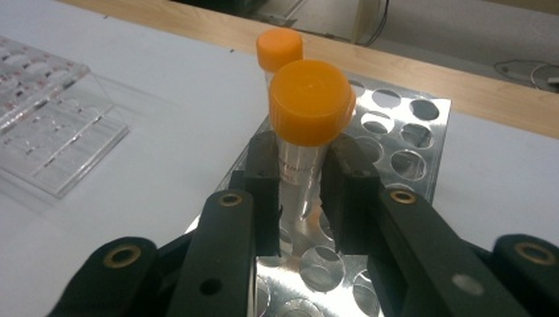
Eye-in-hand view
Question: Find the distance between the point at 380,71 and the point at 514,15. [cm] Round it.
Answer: 206

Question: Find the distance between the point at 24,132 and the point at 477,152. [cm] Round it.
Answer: 38

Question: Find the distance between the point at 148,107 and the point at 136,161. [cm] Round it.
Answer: 7

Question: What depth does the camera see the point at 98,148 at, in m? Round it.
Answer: 0.25

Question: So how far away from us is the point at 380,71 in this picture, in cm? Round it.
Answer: 35

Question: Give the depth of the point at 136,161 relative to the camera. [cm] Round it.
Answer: 25

